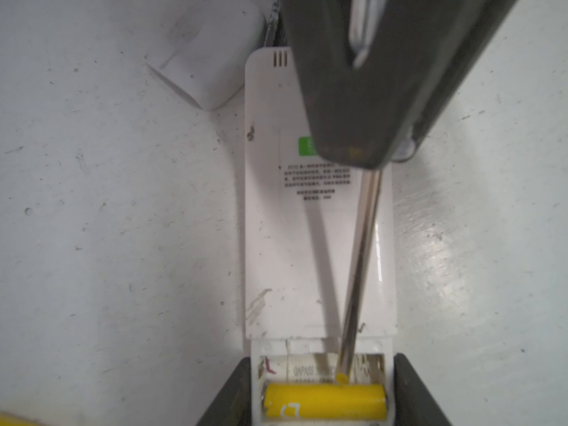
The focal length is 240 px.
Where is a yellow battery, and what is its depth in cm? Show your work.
Pixel: (290, 400)
Opposite edges: (262, 400), (386, 402)
Apparent size = sqrt((386 - 262)^2 + (402 - 400)^2) = 124 px
Physical size: about 3.9 cm
Distance from the camera = focal length * physical size / apparent size = 240 * 3.9 / 124 = 7.5 cm
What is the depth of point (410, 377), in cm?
7.8
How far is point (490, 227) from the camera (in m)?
0.10
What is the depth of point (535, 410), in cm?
9.2
